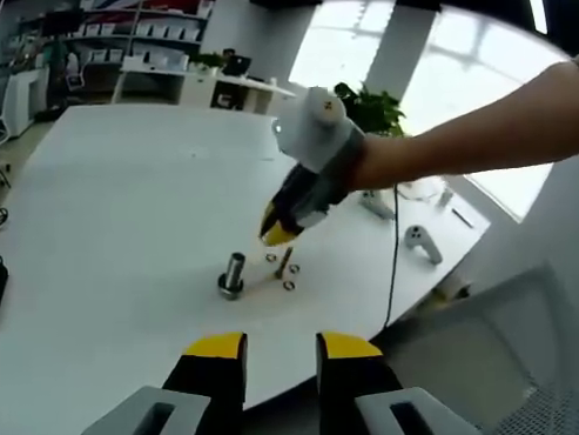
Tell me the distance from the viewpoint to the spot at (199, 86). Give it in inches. About 102.6 in from the camera.
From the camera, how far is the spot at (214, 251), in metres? Its depth is about 0.376 m.
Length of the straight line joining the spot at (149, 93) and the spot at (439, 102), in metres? Just about 4.950 m.
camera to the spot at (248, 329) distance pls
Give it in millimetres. Maybe 286 mm.
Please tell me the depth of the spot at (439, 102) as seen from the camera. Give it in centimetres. Close to 220.8 cm.
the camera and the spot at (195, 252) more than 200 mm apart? Yes
